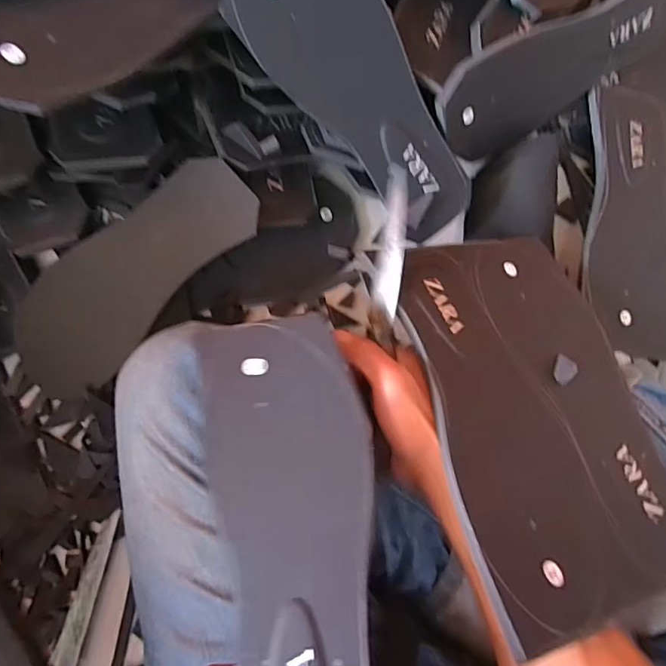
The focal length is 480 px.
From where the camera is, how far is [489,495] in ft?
0.94

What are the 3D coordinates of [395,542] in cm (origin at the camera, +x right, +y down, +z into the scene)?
(5.1, 16.9, 40.4)

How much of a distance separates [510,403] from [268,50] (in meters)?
0.30

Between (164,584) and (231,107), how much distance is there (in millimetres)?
367

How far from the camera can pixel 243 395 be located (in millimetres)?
303

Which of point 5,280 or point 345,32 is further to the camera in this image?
point 5,280

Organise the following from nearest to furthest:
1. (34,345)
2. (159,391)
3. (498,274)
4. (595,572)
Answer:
(595,572)
(159,391)
(498,274)
(34,345)

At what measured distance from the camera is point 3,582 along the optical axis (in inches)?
18.01

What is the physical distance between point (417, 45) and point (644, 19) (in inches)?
8.61

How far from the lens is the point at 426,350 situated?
33.1 centimetres

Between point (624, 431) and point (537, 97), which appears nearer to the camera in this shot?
point (624, 431)

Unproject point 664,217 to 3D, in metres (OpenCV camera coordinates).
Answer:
(0.318, -0.111, 0.454)

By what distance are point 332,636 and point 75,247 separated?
34.3cm

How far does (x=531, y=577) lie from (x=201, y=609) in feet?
0.70

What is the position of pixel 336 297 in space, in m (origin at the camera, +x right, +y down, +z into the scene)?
(0.003, -0.036, 0.482)

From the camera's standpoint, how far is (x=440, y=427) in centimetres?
30.8

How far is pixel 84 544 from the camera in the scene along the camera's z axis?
454mm

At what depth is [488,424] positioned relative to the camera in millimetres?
319

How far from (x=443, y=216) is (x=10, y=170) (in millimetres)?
355

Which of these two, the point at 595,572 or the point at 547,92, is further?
the point at 547,92

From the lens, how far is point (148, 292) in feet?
1.34

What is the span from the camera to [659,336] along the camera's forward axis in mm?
435

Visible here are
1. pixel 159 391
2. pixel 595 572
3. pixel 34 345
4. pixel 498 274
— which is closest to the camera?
pixel 595 572
